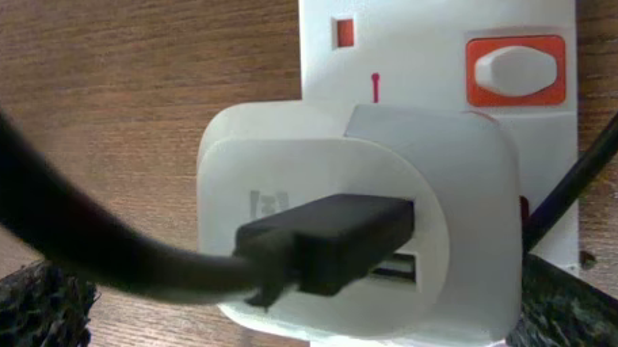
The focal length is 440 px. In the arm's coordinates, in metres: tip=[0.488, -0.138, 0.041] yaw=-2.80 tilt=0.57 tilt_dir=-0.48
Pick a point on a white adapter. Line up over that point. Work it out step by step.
White adapter: at (438, 11)
Going straight down, the gripper lands at: (300, 274)
Gap right in the picture: about 0.025 m
Gap up in the picture: about 0.059 m
Picture right, in the arm's axes = (cos(yaw), sin(yaw)) = (cos(-2.80), sin(-2.80)) = (-0.942, -0.335)
Picture up, in the arm's axes = (-sin(yaw), cos(yaw)) = (0.335, -0.942)
Move = gap right * picture right + gap up * picture up = 0.025 * (-0.942, -0.335) + 0.059 * (0.335, -0.942) = (-0.004, -0.064) m
New position = tip + move = (0.488, -0.138) + (-0.004, -0.064) = (0.484, -0.202) m
Distance to move = sqrt((-0.004)^2 + (-0.064)^2) = 0.064 m
Lined up to begin with (within 0.02 m)? 0.064 >= 0.02, so no
